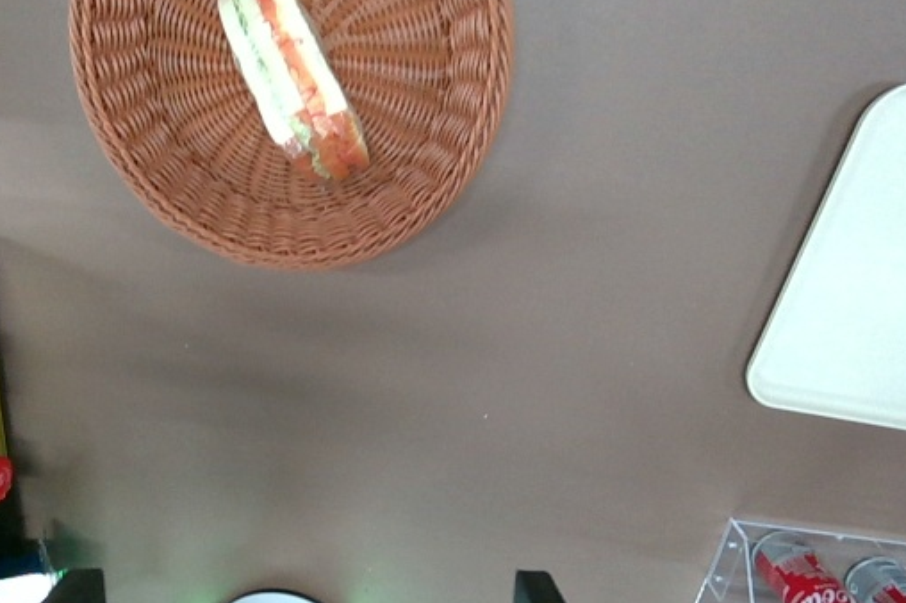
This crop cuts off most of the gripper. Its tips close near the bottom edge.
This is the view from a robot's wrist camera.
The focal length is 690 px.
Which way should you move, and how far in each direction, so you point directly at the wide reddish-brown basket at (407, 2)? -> 42 millimeters to the right and 243 millimeters up
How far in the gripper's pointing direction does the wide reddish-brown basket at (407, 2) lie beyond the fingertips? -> around 359 millimeters
